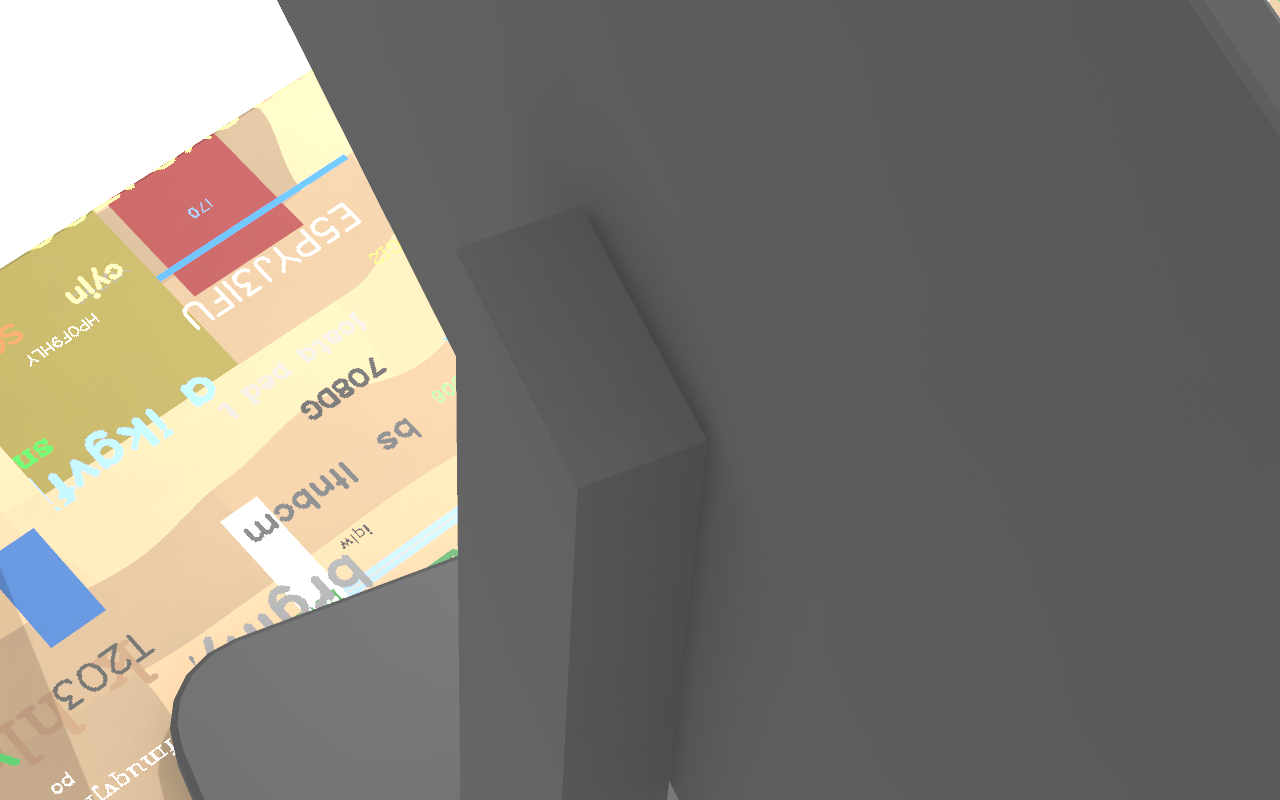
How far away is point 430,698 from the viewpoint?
86.3 cm

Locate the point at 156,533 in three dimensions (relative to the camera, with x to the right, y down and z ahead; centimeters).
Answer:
(-12.9, 3.6, 89.6)

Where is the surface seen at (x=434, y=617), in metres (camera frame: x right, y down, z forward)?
(-0.054, 0.057, 0.875)

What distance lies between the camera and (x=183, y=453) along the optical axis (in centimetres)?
91.0

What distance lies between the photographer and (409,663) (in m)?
0.87

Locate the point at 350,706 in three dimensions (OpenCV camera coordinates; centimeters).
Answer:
(-7.4, 7.9, 86.0)

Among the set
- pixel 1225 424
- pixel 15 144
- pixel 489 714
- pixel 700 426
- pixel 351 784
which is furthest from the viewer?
pixel 15 144

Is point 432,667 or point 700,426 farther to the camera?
point 432,667

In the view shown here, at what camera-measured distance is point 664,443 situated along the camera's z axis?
1.935 feet

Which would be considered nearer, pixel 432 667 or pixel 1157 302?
pixel 1157 302

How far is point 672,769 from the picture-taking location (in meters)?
0.71

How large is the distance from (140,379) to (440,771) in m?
0.15

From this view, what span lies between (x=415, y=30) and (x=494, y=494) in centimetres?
10.7

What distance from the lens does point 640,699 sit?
66.7 cm

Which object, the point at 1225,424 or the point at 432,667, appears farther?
the point at 432,667

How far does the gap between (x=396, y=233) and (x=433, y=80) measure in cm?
9.2

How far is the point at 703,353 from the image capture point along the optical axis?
58.0cm

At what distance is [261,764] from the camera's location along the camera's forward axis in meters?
0.85

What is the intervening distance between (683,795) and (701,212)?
0.629ft

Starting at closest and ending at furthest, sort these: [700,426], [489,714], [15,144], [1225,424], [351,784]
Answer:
1. [1225,424]
2. [700,426]
3. [489,714]
4. [351,784]
5. [15,144]

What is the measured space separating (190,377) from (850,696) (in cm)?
39.4

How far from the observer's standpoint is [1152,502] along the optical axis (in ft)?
1.37
